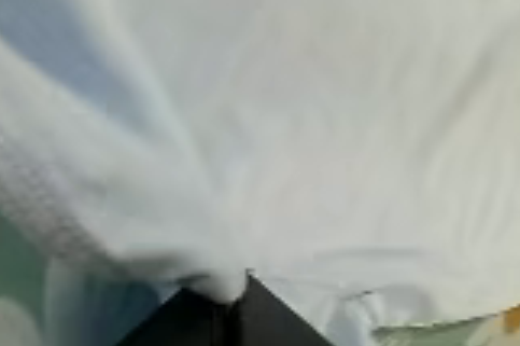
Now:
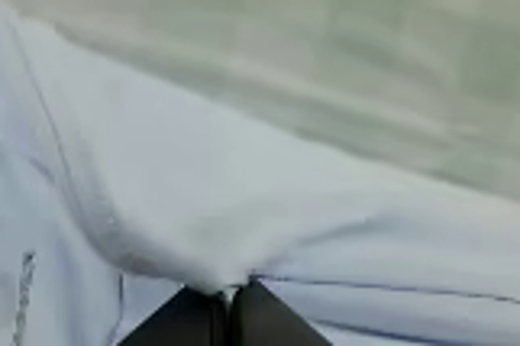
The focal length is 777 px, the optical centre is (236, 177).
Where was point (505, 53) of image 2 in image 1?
out of view
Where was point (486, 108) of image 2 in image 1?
out of view
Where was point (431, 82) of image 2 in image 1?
out of view
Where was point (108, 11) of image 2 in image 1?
out of view
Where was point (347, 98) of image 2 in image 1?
out of view
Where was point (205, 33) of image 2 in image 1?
out of view
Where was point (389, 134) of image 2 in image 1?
out of view
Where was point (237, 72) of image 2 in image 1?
out of view
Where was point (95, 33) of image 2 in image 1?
out of view
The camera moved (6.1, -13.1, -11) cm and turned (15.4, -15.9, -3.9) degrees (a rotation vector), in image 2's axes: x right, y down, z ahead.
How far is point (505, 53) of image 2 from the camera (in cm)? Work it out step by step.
Same point in image 1: out of view, so can't triangulate
Depth by eye ~ 37.4 cm
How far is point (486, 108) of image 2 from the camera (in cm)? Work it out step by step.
Same point in image 1: out of view, so can't triangulate
Depth by eye ~ 37.3 cm
